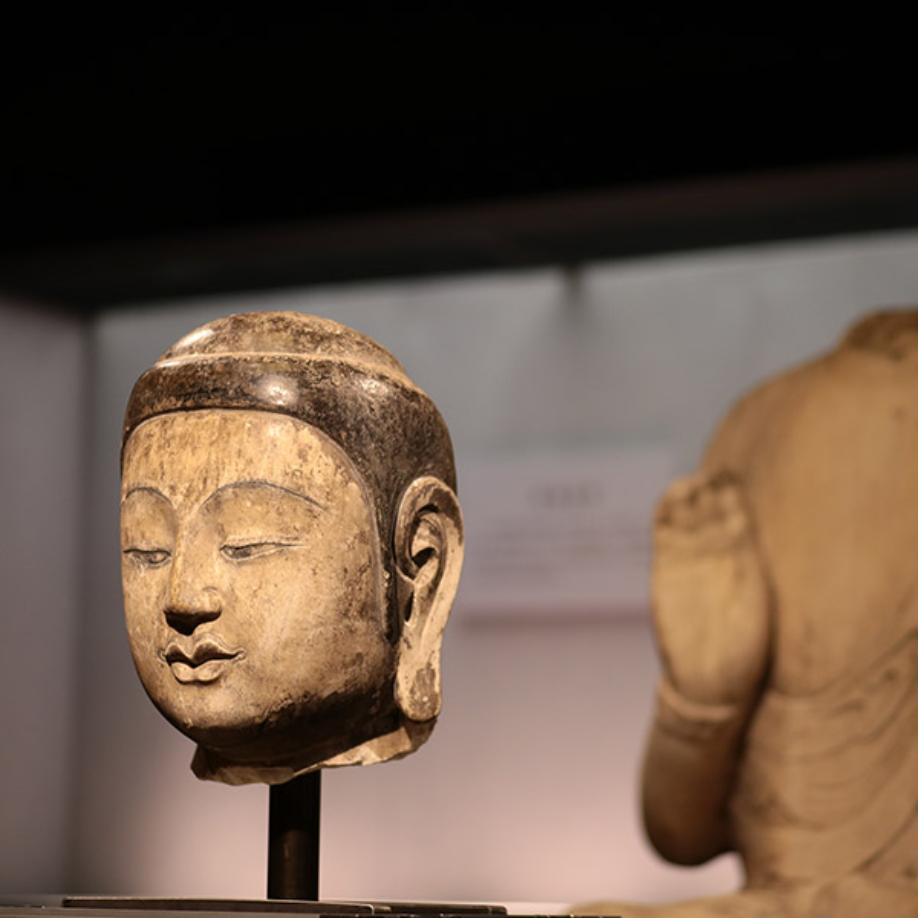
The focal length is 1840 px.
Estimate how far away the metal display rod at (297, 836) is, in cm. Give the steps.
Opposite edges: (298, 775), (297, 901)
Physical span ≈ 15.6 cm
Span in pixels = √((298 − 297)² + (901 − 775)²) = 126 px
Distance = focal length × physical span / span in pixels = 1840 × 15.6 / 126 = 227.8 cm
